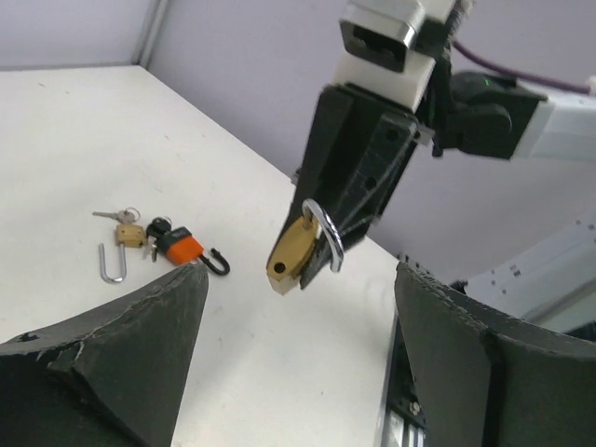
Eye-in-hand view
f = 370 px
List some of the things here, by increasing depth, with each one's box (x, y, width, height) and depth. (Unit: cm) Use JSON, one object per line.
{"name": "orange padlock", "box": [155, 227, 75, 49], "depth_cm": 44.1}
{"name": "silver key", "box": [92, 208, 48, 16], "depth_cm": 45.2}

